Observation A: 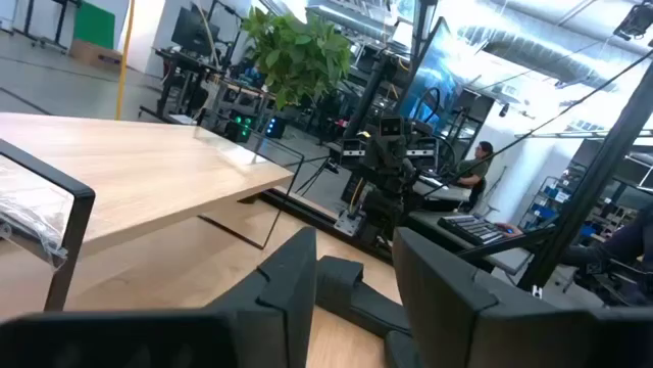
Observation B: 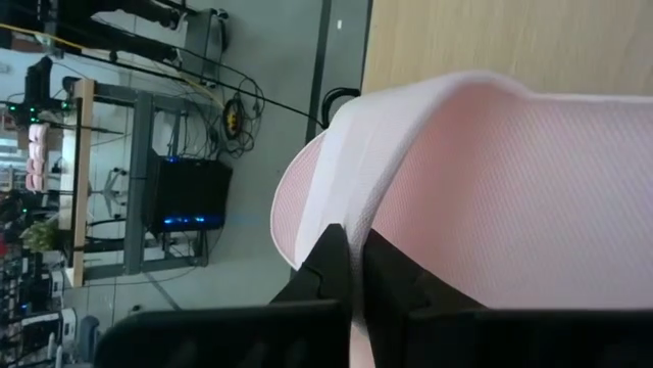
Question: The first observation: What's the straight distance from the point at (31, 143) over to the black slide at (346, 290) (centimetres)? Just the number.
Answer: 39.1

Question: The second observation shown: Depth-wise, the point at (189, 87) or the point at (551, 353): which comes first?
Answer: point at (551, 353)

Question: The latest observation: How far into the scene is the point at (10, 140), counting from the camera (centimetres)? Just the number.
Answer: 214.9

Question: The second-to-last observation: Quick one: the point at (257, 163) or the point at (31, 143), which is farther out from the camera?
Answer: point at (257, 163)

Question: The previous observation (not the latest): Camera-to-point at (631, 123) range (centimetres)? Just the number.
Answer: 59.2

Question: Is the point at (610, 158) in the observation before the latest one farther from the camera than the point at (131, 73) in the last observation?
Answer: no

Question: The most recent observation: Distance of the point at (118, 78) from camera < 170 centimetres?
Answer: no

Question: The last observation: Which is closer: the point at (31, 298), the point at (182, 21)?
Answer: point at (182, 21)

